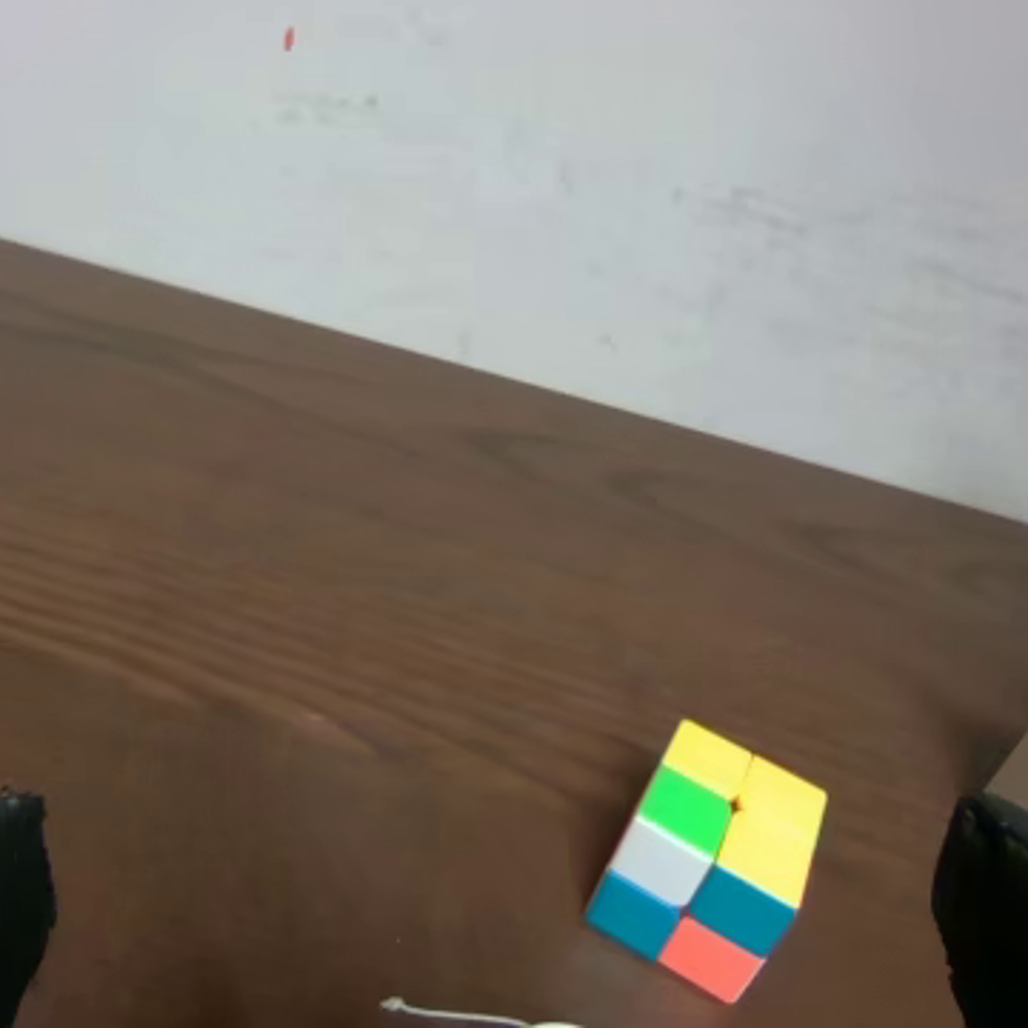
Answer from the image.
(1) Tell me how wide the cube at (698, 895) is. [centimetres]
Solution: 4.9cm
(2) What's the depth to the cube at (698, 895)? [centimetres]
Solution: 26.0cm
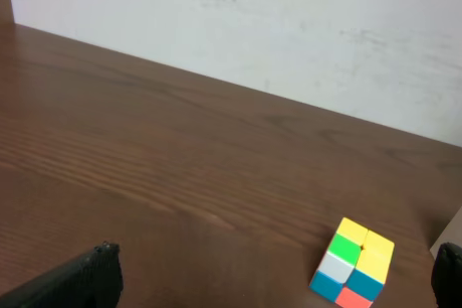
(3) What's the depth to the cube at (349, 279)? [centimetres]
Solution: 26.0cm
